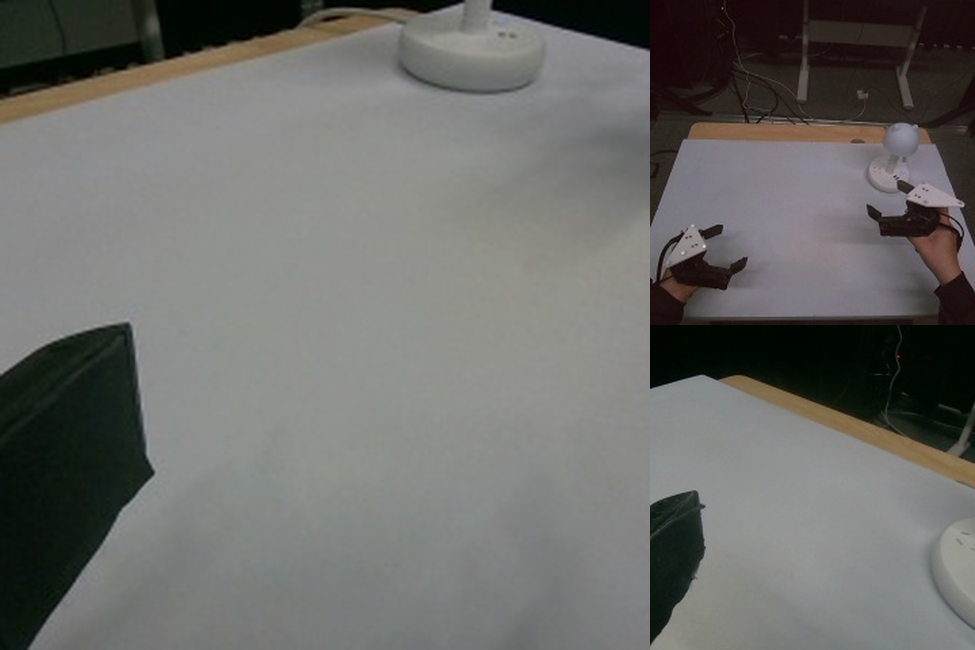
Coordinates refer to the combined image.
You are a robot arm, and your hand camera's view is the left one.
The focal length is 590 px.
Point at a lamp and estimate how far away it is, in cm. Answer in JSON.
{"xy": [472, 53], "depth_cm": 43.4}
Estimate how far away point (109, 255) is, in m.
0.27
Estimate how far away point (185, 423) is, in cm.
20.0
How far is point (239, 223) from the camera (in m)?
0.30
